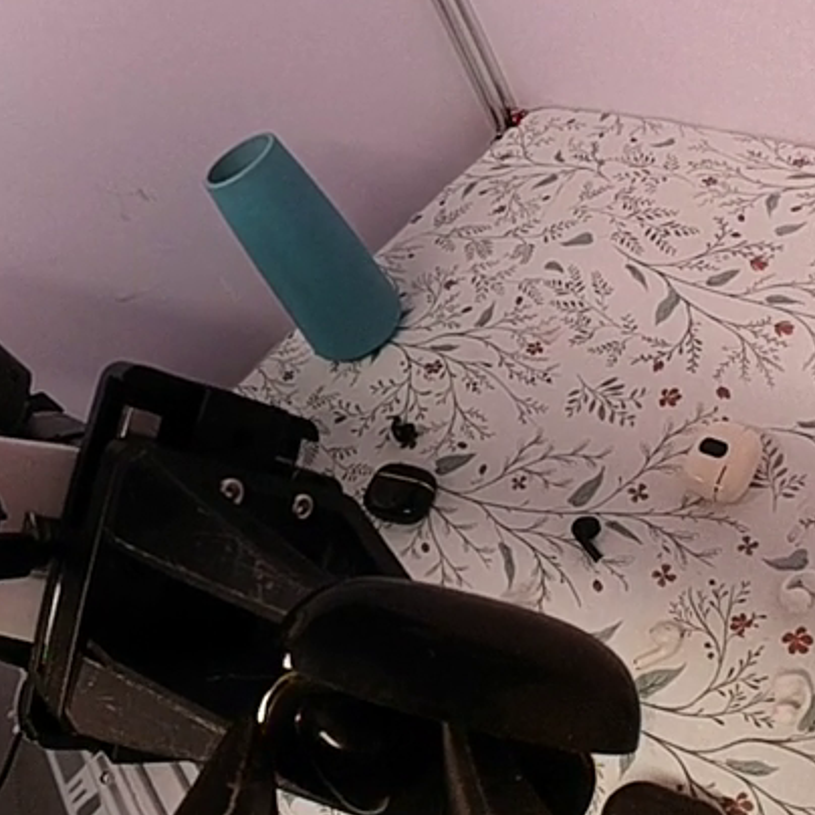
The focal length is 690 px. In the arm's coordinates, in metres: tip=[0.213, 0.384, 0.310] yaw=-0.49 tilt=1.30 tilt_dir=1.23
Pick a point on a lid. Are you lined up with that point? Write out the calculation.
Lid: at (464, 664)
Where the gripper would land if it went straight down: (354, 739)
Offset right in the image: about 0.022 m
Offset up in the image: about 0.003 m
Image right, in the arm's axes = (cos(yaw), sin(yaw)) = (cos(-0.49), sin(-0.49)) = (0.882, -0.471)
Image up, in the arm's axes = (-sin(yaw), cos(yaw)) = (0.471, 0.882)
Move = offset right * image right + offset up * image up = 0.022 * (0.882, -0.471) + 0.003 * (0.471, 0.882) = (0.021, -0.008) m
Goal = tip + move = (0.213, 0.384) + (0.021, -0.008) = (0.234, 0.376) m
Length of the move = sqrt(0.021^2 + (-0.008)^2) = 0.022 m
Lined up (within 0.02 m)? 0.022 >= 0.02, so no
